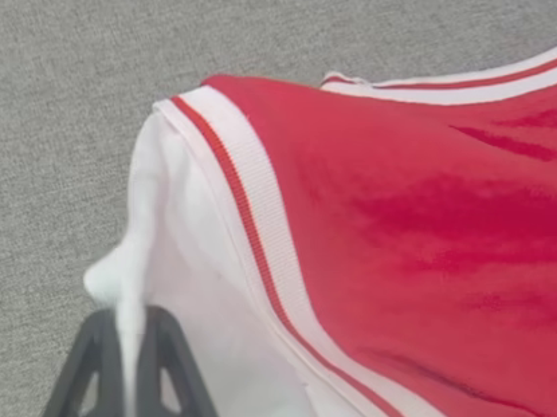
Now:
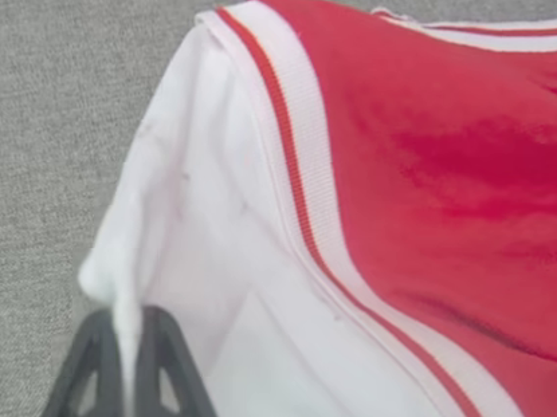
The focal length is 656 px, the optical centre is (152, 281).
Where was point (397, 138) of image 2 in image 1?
[349, 203]
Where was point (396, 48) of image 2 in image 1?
[344, 121]
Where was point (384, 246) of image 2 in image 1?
[349, 305]
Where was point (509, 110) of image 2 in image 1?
[457, 168]
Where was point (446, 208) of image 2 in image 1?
[406, 263]
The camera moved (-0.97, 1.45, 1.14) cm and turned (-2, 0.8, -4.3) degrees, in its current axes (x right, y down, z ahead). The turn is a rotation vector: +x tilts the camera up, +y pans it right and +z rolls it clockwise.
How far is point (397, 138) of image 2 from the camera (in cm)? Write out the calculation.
Match in image 1: (349, 203)
Lens distortion: small
Corrected for the turn = (349, 203) rotated by (2, -0.8, 4.3) degrees = (346, 195)
Shift in y = 195 − 138 = 57 px
Pixels from centre = 195 − 281 = -86 px
Depth = (focal length × move down − pixels from centre × move ahead) ÷ shift = (656 × 1.45 − (-86) × 1.14) ÷ 57 = (951.2 − (-98.04)) ÷ 57 = 1049.24 ÷ 57 = 18.4 cm
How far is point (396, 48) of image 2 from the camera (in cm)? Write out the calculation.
Match in image 1: (344, 121)
Lens distortion: small
Corrected for the turn = (344, 121) rotated by (2, -0.8, 4.3) degrees = (348, 112)
Shift in y = 112 − 48 = 64 px
Pixels from centre = 112 − 281 = -169 px
Depth = (focal length × move down − pixels from centre × move ahead) ÷ shift = (656 × 1.45 − (-169) × 1.14) ÷ 64 = (951.2 − (-192.66)) ÷ 64 = 1143.86 ÷ 64 = 17.9 cm
